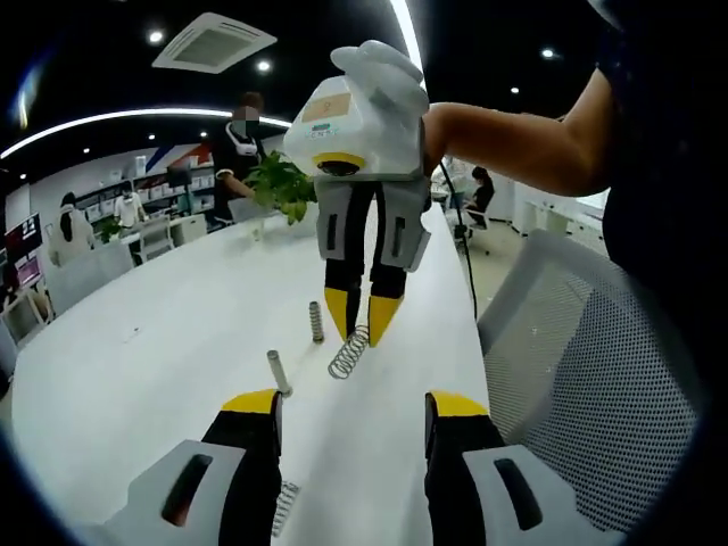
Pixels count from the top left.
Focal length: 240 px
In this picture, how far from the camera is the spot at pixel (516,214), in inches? 163.3
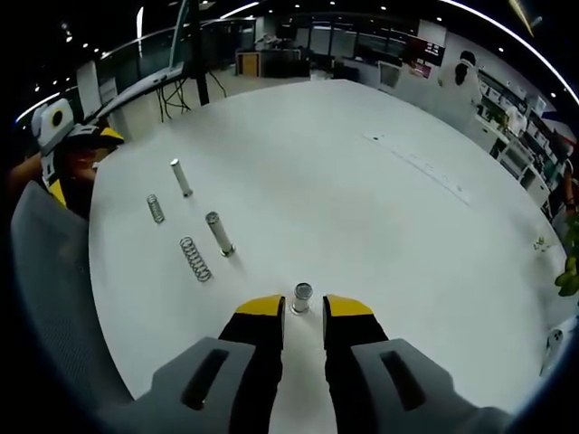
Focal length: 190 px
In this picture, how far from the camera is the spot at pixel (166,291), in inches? 6.2
